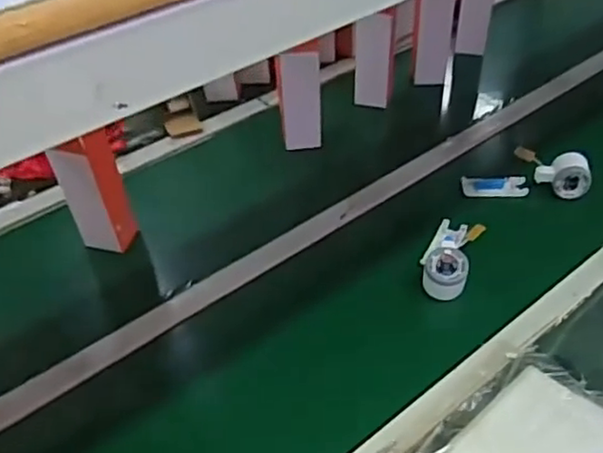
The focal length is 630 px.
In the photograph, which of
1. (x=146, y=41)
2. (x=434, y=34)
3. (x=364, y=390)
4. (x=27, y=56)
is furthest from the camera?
(x=434, y=34)

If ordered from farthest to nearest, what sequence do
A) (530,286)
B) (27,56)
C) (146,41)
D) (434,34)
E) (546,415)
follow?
(434,34), (530,286), (546,415), (146,41), (27,56)

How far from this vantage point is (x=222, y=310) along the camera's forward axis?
92.6 cm

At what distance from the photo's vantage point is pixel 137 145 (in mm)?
1173

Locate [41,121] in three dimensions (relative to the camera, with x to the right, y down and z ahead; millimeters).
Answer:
(-107, -42, 285)

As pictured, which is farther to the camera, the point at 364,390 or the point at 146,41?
the point at 364,390

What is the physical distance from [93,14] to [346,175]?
0.961 metres

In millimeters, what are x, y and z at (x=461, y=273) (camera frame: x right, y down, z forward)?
(216, 65, 830)

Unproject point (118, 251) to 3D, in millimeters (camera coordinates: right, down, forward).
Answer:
(-264, 41, 956)

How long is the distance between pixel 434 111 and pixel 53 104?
3.658 ft

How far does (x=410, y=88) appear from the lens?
1.276 m

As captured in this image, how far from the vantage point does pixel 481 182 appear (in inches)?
40.40

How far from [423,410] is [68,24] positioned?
587 mm

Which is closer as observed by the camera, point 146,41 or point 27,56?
point 27,56

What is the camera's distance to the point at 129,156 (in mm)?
1166

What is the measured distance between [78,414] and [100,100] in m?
0.854

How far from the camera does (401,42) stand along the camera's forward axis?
1265 millimetres

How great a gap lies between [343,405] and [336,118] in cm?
62.0

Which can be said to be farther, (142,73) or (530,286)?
(530,286)

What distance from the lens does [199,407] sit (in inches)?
32.03

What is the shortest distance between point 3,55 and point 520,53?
1441mm

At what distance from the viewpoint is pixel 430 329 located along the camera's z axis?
2.774ft

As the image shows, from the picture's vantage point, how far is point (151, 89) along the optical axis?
1.033ft
